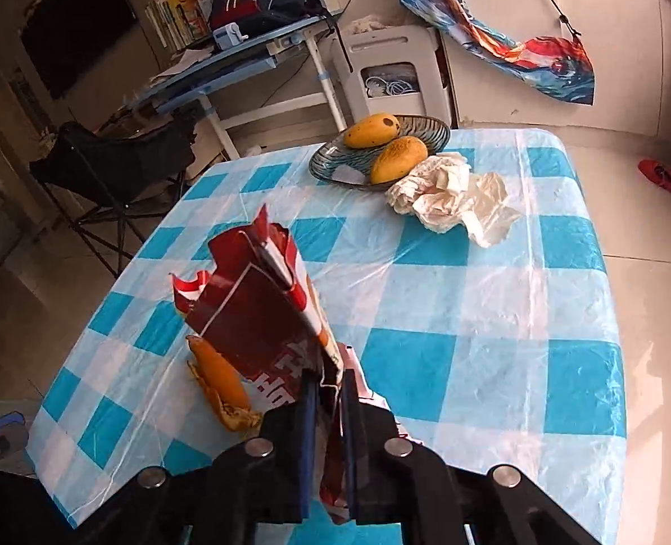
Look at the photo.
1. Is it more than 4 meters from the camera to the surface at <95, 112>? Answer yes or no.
No.
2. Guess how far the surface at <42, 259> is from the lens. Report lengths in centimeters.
Approximately 222 centimeters.
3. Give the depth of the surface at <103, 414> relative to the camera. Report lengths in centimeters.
Approximately 23 centimeters.
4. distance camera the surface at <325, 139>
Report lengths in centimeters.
Approximately 148 centimeters.
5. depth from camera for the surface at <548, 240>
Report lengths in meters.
Approximately 0.22 meters.
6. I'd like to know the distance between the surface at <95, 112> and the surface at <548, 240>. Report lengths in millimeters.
Approximately 2673 millimeters.
